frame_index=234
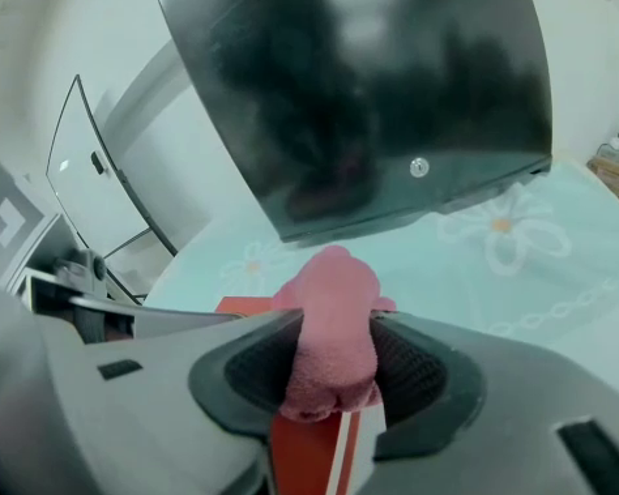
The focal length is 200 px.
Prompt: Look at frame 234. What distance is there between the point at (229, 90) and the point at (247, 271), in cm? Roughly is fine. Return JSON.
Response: {"result_cm": 25}

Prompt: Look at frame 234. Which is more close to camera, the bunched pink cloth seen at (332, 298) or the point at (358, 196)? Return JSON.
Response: {"result": "bunched pink cloth seen at (332, 298)"}

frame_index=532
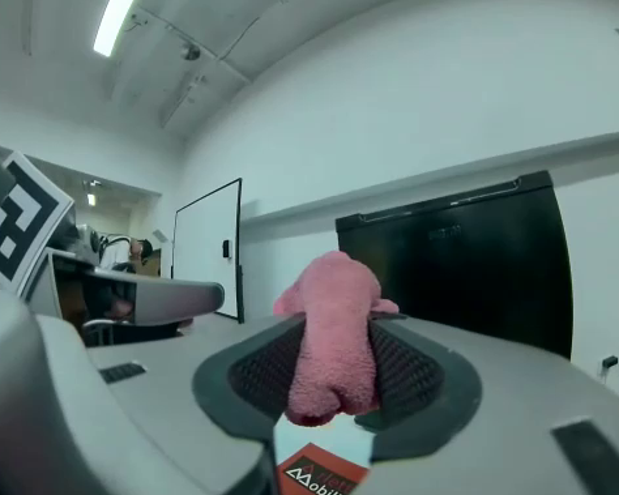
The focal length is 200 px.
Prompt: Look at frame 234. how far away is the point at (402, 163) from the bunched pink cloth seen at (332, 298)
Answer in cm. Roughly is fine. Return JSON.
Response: {"result_cm": 15}

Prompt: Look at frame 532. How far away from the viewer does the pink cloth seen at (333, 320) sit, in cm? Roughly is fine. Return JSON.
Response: {"result_cm": 10}

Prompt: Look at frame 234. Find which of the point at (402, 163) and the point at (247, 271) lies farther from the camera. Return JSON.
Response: {"result": "point at (247, 271)"}

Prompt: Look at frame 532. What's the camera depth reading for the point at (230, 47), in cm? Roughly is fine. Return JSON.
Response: {"result_cm": 117}

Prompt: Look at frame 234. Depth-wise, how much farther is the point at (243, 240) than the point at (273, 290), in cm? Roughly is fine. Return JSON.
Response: {"result_cm": 17}

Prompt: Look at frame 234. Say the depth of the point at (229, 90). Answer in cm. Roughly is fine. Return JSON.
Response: {"result_cm": 16}

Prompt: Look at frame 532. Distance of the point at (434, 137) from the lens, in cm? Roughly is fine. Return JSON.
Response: {"result_cm": 66}

